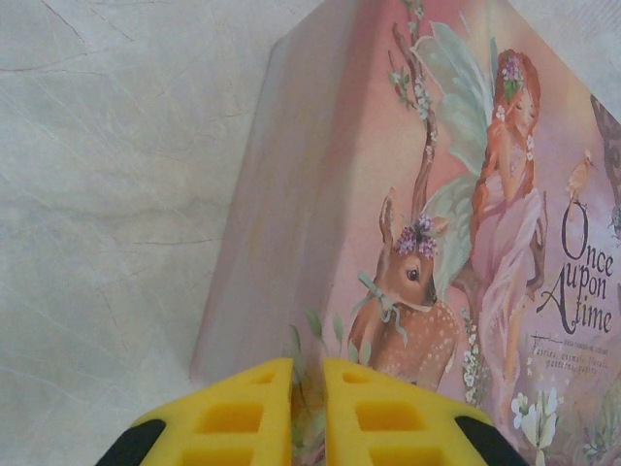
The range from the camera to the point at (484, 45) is 0.14 meters.
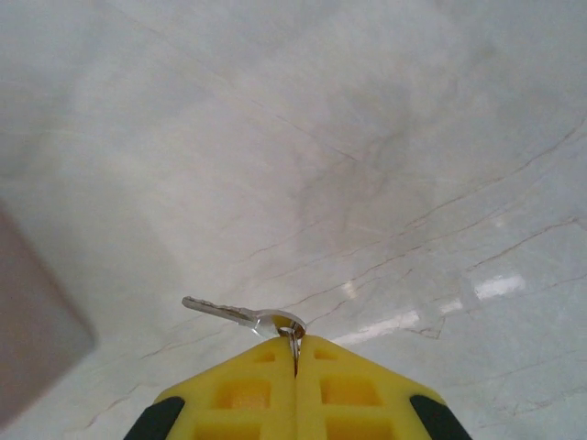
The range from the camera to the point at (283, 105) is 0.13 meters.
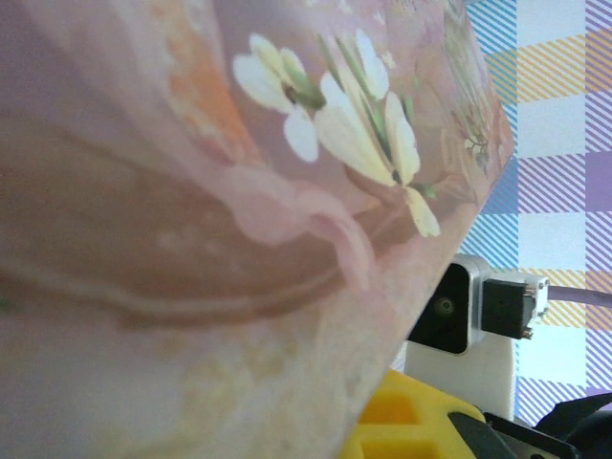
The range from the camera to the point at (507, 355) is 0.16 meters.
